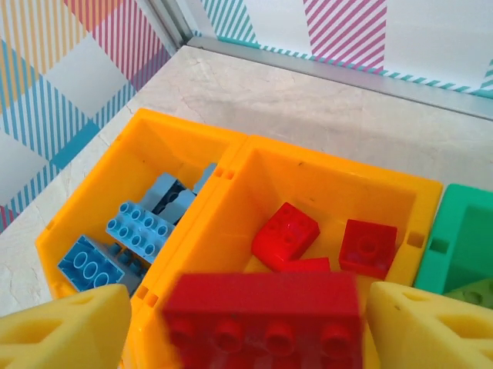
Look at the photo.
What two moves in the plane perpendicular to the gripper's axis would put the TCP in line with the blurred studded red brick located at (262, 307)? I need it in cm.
right by 0.5 centimetres, down by 0.5 centimetres
